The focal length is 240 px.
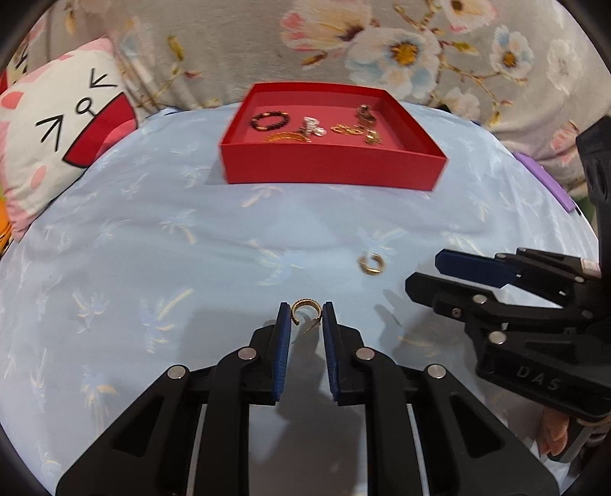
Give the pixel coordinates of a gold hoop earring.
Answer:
(303, 309)

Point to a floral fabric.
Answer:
(381,43)

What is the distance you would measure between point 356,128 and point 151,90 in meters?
0.47

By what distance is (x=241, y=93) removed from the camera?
427mm

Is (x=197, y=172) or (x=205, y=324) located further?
(x=197, y=172)

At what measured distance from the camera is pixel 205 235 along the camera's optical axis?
0.18 metres

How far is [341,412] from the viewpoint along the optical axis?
103mm

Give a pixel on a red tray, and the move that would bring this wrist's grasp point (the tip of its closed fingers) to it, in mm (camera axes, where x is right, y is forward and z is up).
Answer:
[335, 166], offset (30, 93, 115)

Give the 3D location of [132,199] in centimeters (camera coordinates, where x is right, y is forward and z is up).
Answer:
(-20.3, 21.7, 5.6)

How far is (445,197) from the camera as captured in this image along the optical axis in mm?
242

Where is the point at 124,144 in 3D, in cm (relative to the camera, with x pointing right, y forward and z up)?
(-33.1, 30.2, 18.9)

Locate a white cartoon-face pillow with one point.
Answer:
[57, 124]

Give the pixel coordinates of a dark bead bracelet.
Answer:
[269,121]

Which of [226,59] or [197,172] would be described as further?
[226,59]

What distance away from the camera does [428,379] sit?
0.06 m

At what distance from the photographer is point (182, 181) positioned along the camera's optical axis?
0.788ft

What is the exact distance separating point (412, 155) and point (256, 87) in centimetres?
30.2

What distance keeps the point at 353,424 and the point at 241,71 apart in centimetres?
56.9

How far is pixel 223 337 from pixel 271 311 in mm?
34

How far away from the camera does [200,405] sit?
6.4 cm

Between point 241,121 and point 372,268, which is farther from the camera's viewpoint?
point 241,121

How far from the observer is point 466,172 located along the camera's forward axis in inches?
11.41
